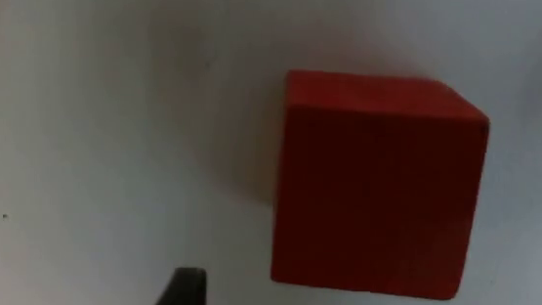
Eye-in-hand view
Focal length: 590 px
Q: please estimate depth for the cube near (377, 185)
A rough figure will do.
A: Its depth is about 15cm.
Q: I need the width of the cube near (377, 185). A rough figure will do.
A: The cube near (377, 185): about 5cm.
